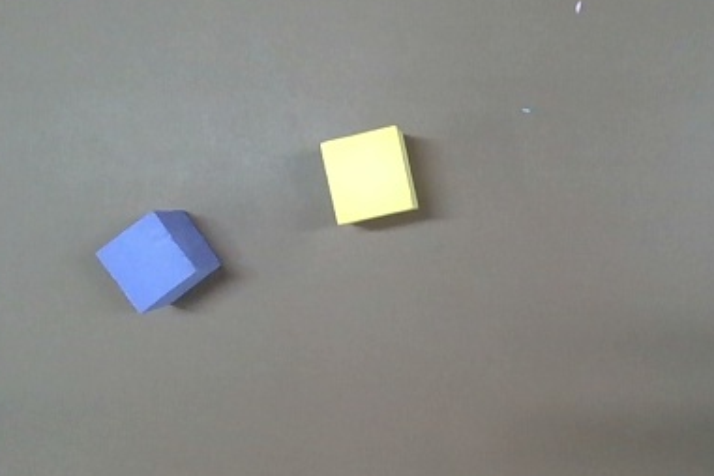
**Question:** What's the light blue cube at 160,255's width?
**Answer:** The real-world width of the light blue cube at 160,255 is close to 7.6 centimeters.

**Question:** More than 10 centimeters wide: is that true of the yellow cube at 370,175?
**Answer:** No

